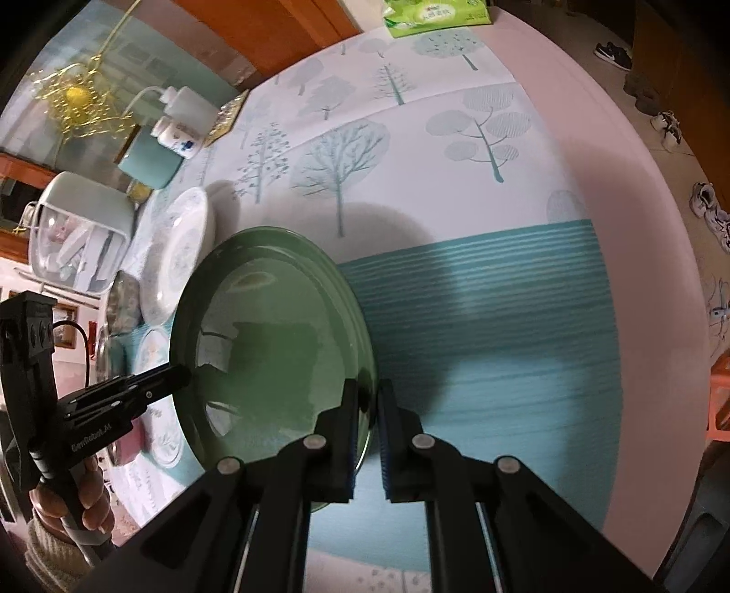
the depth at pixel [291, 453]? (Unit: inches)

2.9 inches.

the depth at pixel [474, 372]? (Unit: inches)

5.7 inches.

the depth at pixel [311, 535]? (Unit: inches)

6.7 inches.

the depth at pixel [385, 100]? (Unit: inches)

8.1 inches.

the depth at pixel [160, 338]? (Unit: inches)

12.0 inches.

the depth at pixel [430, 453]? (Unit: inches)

2.9 inches.

